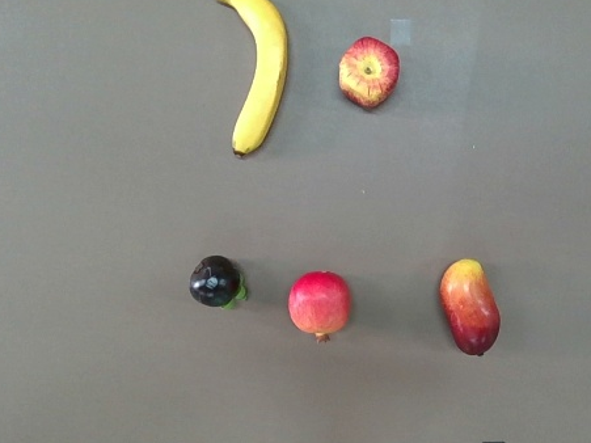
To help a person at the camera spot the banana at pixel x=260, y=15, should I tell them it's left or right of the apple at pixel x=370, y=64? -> left
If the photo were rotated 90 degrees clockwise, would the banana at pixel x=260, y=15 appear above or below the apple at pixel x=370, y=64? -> above
